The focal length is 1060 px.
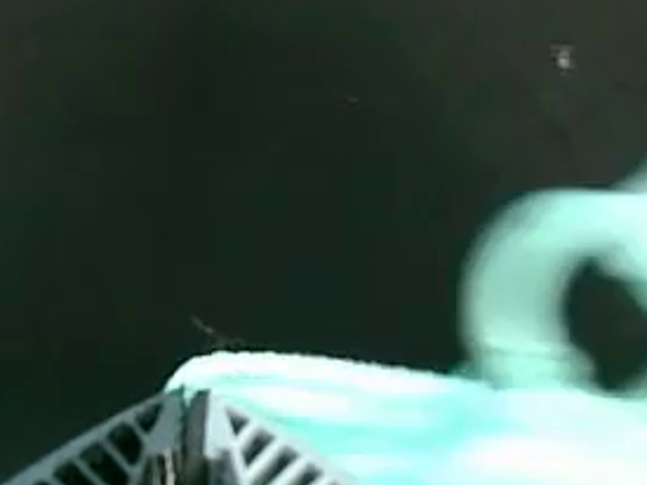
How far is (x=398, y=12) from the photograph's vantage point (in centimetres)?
40.8

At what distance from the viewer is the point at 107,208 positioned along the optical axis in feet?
1.301

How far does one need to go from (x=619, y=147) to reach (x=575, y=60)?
0.038 meters

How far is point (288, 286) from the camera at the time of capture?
1.224 ft

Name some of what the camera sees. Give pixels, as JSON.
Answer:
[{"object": "mint ring", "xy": [638, 293]}]

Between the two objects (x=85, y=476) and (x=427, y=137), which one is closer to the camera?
(x=85, y=476)

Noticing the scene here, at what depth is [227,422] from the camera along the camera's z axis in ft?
0.439

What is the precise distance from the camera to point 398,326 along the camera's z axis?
0.362 meters

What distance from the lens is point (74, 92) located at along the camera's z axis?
0.419m

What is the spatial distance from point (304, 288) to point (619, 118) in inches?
4.92

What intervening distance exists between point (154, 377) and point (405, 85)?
0.141 metres

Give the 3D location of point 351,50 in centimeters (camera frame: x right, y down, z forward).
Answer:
(1.1, -7.3, 40.5)

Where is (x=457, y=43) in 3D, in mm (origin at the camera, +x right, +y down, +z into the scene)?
(50, -74, 398)

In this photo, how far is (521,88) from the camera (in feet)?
1.271

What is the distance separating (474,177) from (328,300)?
0.067 m

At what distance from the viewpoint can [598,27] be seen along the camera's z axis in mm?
391

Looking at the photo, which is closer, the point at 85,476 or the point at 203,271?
the point at 85,476
